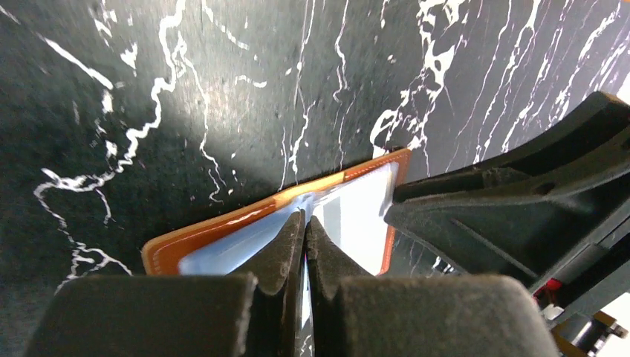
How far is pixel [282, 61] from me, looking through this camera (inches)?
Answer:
4.9 inches.
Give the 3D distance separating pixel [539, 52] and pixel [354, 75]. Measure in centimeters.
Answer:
20.4 centimeters.
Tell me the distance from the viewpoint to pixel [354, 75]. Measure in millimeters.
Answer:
149 millimeters.
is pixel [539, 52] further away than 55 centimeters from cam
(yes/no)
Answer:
No.
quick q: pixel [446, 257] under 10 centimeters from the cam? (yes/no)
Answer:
No.
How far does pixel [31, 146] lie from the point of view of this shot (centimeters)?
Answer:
8.9 centimeters.
